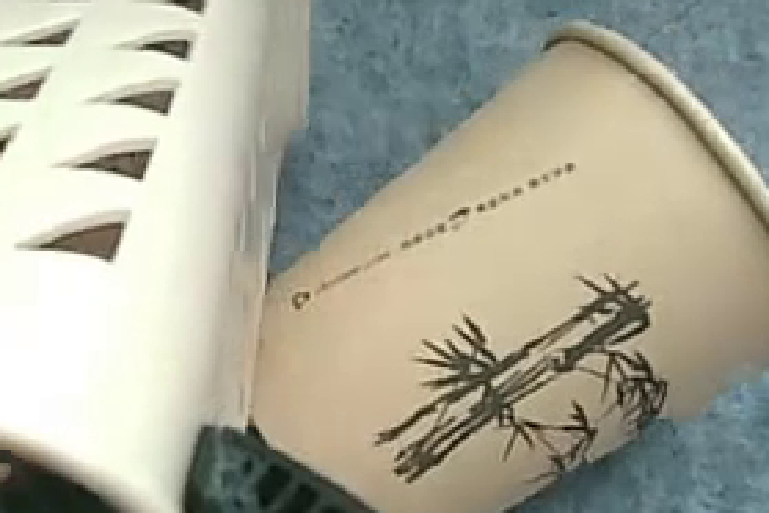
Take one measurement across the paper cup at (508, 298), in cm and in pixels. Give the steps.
Real span: about 6.4 cm
Edge pixels: (399, 174), (630, 437)
Apparent span = sqrt((630 - 399)^2 + (437 - 174)^2) = 350 px
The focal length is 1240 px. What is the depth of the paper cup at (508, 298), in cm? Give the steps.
Depth = focal length * real span / apparent span = 1240 * 6.4 / 350 = 22.7 cm
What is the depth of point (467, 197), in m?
0.23
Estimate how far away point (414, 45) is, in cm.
28.1
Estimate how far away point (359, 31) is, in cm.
28.3
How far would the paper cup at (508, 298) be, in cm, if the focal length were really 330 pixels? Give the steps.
Depth = focal length * real span / apparent span = 330 * 6.4 / 350 = 6.0 cm
